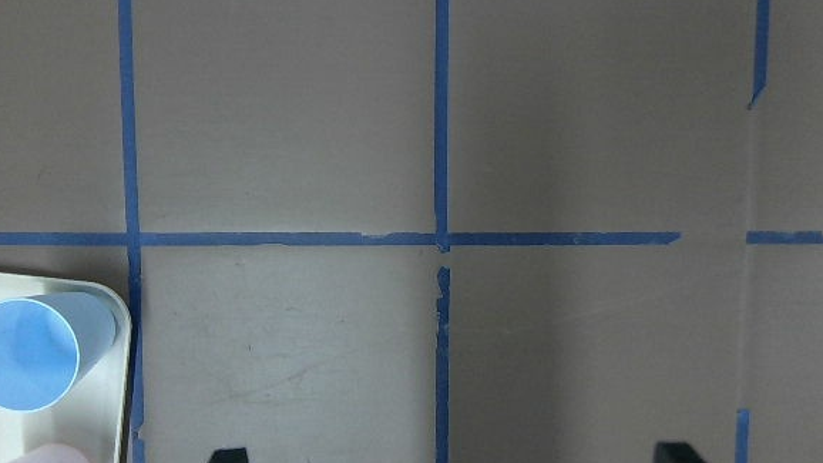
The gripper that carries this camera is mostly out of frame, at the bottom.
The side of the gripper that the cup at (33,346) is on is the left.
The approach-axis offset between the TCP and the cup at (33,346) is 12.5 inches.
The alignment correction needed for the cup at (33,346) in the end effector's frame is 11.1 inches to the left and 2.8 inches down.
